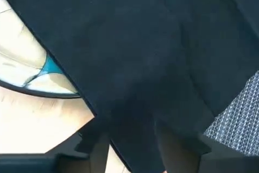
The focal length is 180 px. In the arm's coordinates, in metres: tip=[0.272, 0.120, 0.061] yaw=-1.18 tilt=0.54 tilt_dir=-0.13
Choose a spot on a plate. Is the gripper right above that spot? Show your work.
Plate: pixel (1, 58)
Spot straight below the gripper: (114, 114)
Error right in the image: about -0.086 m
Error up in the image: about 0.042 m
Image right, in the arm's axes = (cos(yaw), sin(yaw)) = (cos(-1.18), sin(-1.18)) = (0.381, -0.925)
Image up, in the arm's axes = (-sin(yaw), cos(yaw)) = (0.925, 0.381)
Move = error right * image right + error up * image up = -0.086 * (0.381, -0.925) + 0.042 * (0.925, 0.381) = (0.006, 0.096) m
Target = tip + move = (0.272, 0.120) + (0.006, 0.096) = (0.278, 0.216) m
Distance to move = sqrt(0.006^2 + 0.096^2) = 0.096 m
Lined up (within 0.02 m)? 0.096 >= 0.02, so no
